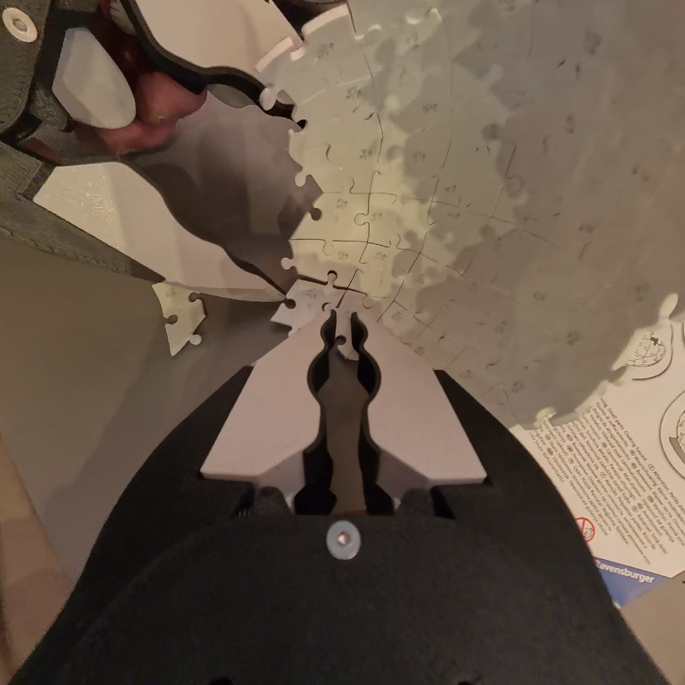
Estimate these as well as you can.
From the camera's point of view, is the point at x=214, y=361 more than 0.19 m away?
no
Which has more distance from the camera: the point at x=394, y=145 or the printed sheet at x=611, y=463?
the printed sheet at x=611, y=463
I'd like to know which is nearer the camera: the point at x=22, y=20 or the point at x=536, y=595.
the point at x=536, y=595
